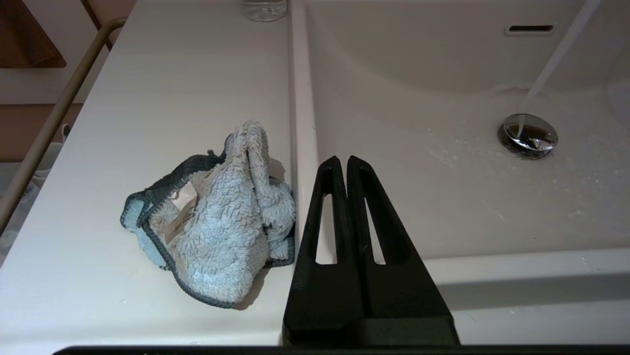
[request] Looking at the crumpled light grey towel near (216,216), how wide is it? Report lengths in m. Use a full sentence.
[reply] The estimated width of the crumpled light grey towel near (216,216) is 0.114 m.
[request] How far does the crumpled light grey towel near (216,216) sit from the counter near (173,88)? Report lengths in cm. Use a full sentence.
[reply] The 3D distance between the counter near (173,88) and the crumpled light grey towel near (216,216) comes to 25.5 cm.
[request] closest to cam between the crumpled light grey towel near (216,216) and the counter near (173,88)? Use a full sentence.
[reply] Of the crumpled light grey towel near (216,216) and the counter near (173,88), the shallower in depth is the crumpled light grey towel.
